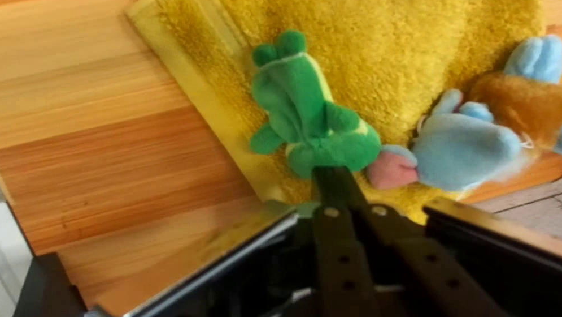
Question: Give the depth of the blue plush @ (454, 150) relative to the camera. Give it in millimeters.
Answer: 192

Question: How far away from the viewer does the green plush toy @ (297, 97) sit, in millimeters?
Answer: 176

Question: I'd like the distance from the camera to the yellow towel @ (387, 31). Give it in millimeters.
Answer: 195

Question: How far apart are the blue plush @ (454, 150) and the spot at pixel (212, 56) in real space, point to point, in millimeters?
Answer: 119

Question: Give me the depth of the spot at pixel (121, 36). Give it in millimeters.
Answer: 181

